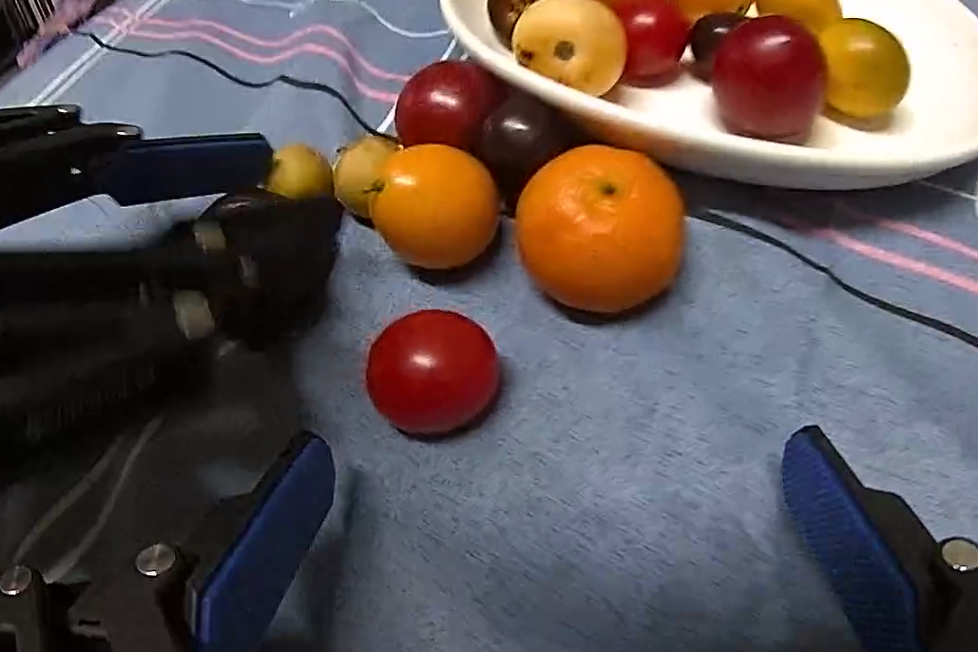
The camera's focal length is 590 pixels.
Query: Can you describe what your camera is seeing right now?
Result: Small round fruits in red, orange, yellow and dark colours sit on a blue cloth and in a white dish, with black and blue gripper parts around them.
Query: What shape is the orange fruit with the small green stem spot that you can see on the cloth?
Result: Round, slightly flattened
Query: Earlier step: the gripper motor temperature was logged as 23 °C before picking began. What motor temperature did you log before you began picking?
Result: 23 °C
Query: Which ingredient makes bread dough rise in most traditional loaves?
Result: Yeast
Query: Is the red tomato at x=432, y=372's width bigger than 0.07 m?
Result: No
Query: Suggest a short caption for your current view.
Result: Robot grippers sorting colourful round fruit
